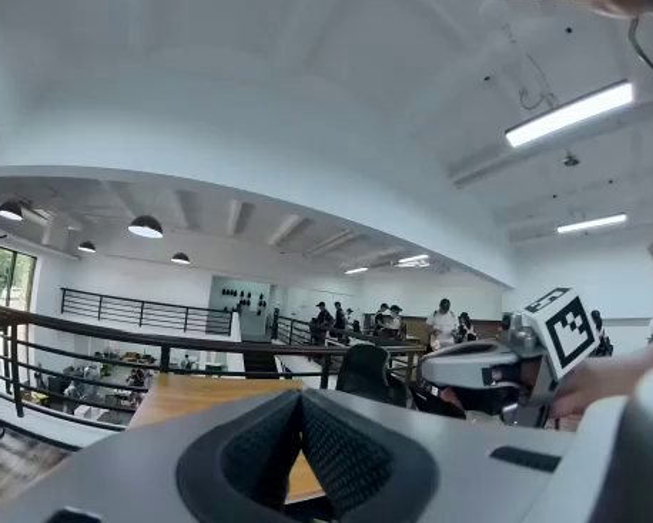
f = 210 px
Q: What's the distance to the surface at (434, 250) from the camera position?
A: Roughly 2.7 m.
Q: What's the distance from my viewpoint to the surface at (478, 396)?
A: Roughly 0.2 m.
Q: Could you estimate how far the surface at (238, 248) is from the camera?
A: Roughly 6.8 m.
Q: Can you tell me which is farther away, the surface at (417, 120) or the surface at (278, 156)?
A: The surface at (417, 120).
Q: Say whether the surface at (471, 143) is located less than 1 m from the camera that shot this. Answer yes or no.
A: No.
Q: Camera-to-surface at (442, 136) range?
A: Roughly 2.7 m.
